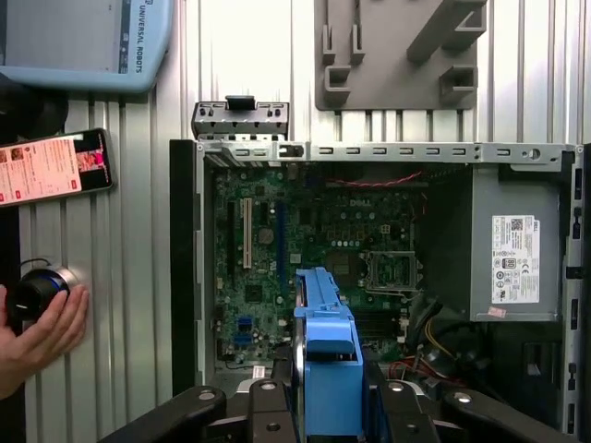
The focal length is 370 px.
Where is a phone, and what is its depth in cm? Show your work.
Location: (56, 166)
Edge pixels: (48, 138), (58, 197)
Apparent span = sqrt((58 - 48)^2 + (197 - 138)^2) = 60 px
Real span ≈ 7.6 cm
Depth = focal length * real span / apparent span = 370 * 7.6 / 60 = 46.9 cm
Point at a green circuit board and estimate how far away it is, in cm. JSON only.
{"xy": [282, 223], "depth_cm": 45.8}
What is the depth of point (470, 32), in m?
0.42
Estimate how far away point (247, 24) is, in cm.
46.5
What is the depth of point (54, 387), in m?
0.48
